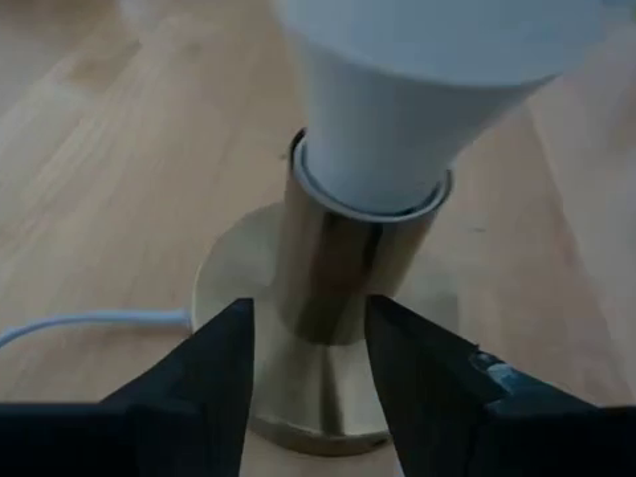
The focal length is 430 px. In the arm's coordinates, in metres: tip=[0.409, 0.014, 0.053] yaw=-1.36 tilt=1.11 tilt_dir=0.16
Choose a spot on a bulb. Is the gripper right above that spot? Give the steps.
Bulb: at (418, 66)
Where the gripper would land: (309, 316)
Error right in the picture: about 0.004 m
Error up in the picture: about -0.007 m (measured parallel to the ground, though from here the point appears above the landing spot)
Picture right, in the arm's axes = (cos(yaw), sin(yaw)) = (cos(-1.36), sin(-1.36)) = (0.209, -0.978)
Picture up, in the arm's axes = (-sin(yaw), cos(yaw)) = (0.978, 0.209)
Move = error right * picture right + error up * picture up = 0.004 * (0.209, -0.978) + (-0.007) * (0.978, 0.209) = (-0.006, -0.005) m
Target = tip + move = (0.409, 0.014) + (-0.006, -0.005) = (0.403, 0.009) m
Distance to move = sqrt((-0.006)^2 + (-0.005)^2) = 0.008 m
Lined up (within 0.02 m)? 0.008 < 0.02, so yes
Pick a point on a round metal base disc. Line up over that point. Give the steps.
Round metal base disc: at (317, 415)
Where the gripper would land: (309, 316)
Error right in the picture: about 0.006 m
Error up in the picture: about -0.013 m
Picture right, in the arm's axes = (cos(yaw), sin(yaw)) = (cos(-1.36), sin(-1.36)) = (0.209, -0.978)
Picture up, in the arm's axes = (-sin(yaw), cos(yaw)) = (0.978, 0.209)
Move = error right * picture right + error up * picture up = 0.006 * (0.209, -0.978) + (-0.013) * (0.978, 0.209) = (-0.011, -0.009) m
Target = tip + move = (0.409, 0.014) + (-0.011, -0.009) = (0.398, 0.005) m
Distance to move = sqrt((-0.011)^2 + (-0.009)^2) = 0.014 m
Lined up already (within 0.02 m)? 0.014 < 0.02, so yes
